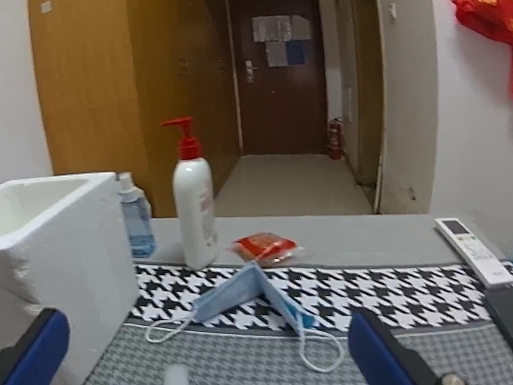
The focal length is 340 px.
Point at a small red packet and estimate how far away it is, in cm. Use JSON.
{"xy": [264, 247], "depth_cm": 43.9}
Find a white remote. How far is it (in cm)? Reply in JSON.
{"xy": [472, 251], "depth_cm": 35.5}
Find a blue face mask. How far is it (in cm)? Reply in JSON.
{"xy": [251, 291], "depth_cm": 37.5}
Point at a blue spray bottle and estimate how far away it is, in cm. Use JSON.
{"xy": [134, 220], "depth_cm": 48.3}
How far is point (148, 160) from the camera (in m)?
1.540
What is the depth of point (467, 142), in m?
1.020
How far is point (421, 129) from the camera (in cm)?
122.4
